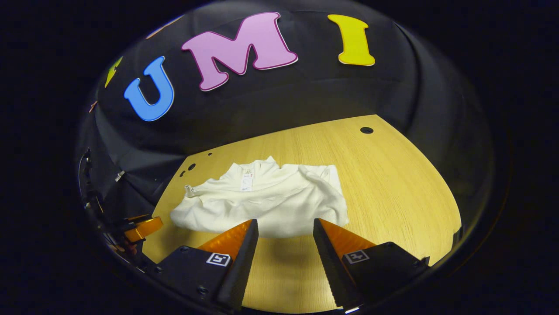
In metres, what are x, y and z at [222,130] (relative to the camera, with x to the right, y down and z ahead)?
(-0.263, -0.160, 0.587)

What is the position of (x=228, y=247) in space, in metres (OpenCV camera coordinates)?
(-0.043, 0.081, 0.089)

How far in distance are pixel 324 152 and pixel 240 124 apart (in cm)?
37.6

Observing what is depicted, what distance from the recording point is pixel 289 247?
0.782ft

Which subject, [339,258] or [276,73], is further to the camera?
[276,73]

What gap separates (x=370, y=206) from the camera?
254mm

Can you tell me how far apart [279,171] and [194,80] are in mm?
486

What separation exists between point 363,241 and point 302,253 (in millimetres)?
191

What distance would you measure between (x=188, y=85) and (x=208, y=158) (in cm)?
41.7

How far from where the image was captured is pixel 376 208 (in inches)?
9.59

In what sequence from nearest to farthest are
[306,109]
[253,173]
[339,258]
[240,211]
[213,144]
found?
[339,258] → [240,211] → [253,173] → [306,109] → [213,144]

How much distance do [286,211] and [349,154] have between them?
282 mm

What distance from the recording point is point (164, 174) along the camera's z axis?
0.66 metres

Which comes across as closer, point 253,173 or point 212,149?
point 253,173

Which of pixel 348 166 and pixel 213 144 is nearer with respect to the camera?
pixel 348 166

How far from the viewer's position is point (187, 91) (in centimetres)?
38.2

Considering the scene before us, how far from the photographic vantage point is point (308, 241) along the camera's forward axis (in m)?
0.24

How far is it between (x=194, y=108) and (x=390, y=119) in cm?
92.0

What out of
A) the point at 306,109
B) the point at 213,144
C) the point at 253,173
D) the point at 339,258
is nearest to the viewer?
the point at 339,258

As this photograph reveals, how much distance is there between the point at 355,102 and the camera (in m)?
0.51

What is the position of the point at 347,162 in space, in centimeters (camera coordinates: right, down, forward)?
(20.4, 0.3, 39.0)

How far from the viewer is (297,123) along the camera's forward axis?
60.4 centimetres

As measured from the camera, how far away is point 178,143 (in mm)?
601
